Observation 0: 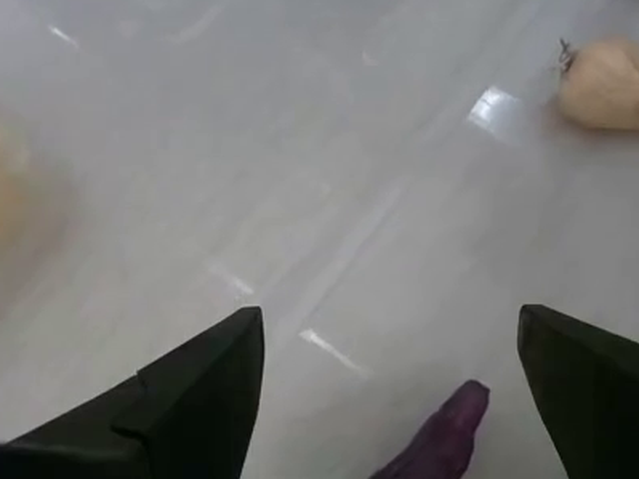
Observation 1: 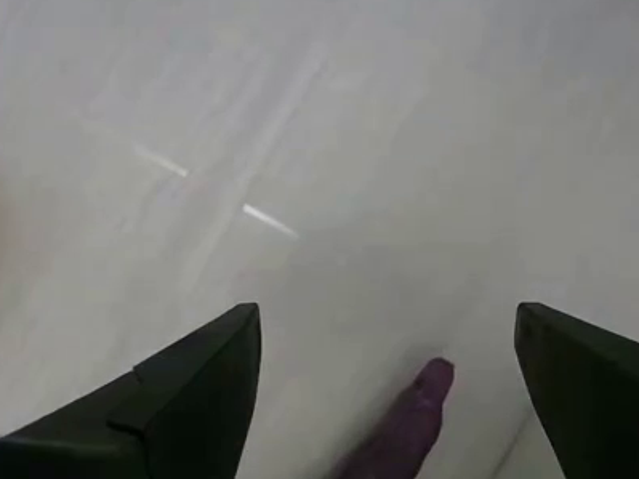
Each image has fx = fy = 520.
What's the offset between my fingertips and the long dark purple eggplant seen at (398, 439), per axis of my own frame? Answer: right by 1.6 centimetres, down by 10.8 centimetres, forward by 9.4 centimetres
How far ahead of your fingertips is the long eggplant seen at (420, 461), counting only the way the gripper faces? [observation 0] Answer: 7.1 centimetres
